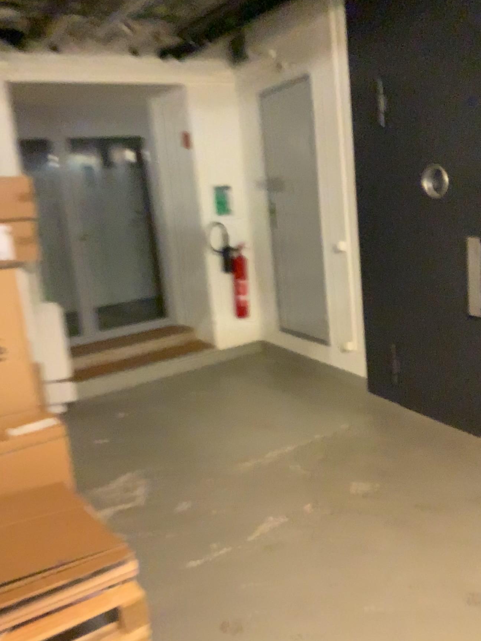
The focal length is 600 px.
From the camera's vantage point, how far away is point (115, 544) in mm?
1684

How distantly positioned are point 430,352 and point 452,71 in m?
1.73

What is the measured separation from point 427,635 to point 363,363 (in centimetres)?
268

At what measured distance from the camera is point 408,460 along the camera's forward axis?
3427mm

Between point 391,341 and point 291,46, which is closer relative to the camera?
point 391,341

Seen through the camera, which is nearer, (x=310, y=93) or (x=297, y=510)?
(x=297, y=510)

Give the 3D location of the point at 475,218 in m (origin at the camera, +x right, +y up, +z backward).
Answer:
(1.34, 0.58, -3.37)

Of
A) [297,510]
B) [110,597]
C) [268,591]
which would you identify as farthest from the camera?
[297,510]

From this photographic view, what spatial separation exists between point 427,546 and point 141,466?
179cm

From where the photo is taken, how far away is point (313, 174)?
4.81m

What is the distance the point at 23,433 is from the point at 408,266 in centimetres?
265

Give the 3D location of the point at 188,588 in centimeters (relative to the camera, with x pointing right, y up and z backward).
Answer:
(-21, -110, -247)

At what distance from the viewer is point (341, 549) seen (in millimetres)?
2642

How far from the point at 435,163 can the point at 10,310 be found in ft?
8.40

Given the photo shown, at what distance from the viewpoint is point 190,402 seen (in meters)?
4.75

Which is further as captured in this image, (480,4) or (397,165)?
(397,165)

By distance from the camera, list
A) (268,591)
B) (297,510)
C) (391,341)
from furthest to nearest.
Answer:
(391,341) > (297,510) > (268,591)

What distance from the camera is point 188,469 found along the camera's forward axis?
11.7 feet

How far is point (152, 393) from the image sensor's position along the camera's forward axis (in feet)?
16.4

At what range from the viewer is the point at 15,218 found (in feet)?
10.4

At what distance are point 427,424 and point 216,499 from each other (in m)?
1.57

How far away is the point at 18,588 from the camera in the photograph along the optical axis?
1508 millimetres

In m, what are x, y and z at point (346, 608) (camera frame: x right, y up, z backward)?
(0.40, -1.09, -2.27)
